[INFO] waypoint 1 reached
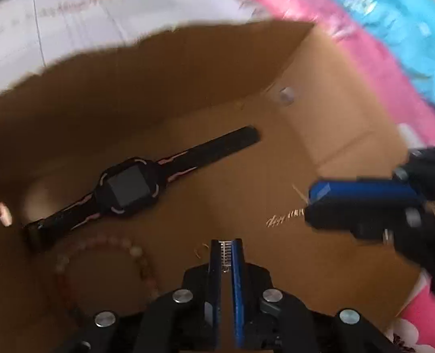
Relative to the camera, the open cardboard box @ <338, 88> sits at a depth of 19.6 centimeters.
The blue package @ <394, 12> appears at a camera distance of 38.5 centimeters.
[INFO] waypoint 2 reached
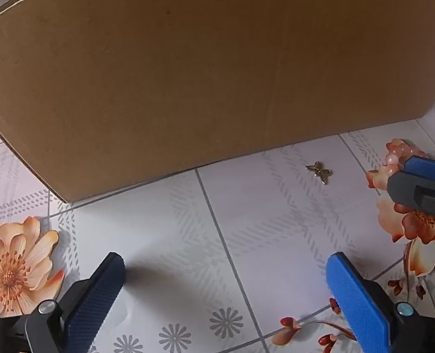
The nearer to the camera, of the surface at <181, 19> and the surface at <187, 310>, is the surface at <181, 19>.
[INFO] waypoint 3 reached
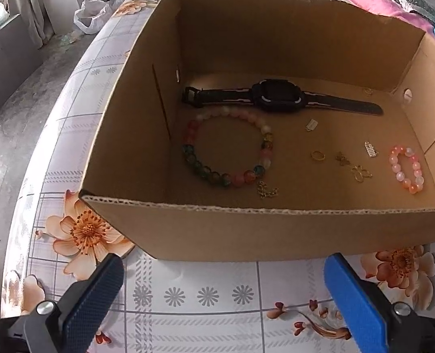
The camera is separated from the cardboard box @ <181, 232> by 10.1 centimeters.
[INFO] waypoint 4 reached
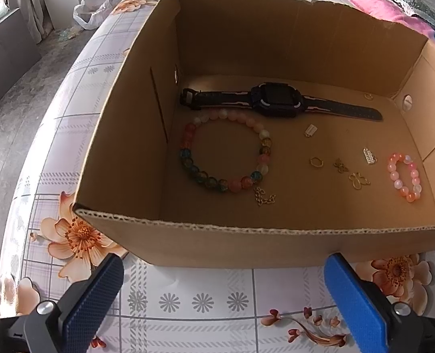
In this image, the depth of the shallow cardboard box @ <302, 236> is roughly 7.6 centimeters.
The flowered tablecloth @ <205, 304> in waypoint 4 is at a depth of 15.8 centimeters.
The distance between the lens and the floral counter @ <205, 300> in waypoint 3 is 15.9 centimeters.
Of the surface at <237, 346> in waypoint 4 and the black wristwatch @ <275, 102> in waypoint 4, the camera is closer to the surface at <237, 346> in waypoint 4.
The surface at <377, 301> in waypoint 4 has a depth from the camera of 6.4 centimeters.
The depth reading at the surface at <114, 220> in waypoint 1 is 17.9 centimeters.
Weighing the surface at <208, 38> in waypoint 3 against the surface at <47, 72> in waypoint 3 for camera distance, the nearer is the surface at <208, 38> in waypoint 3.
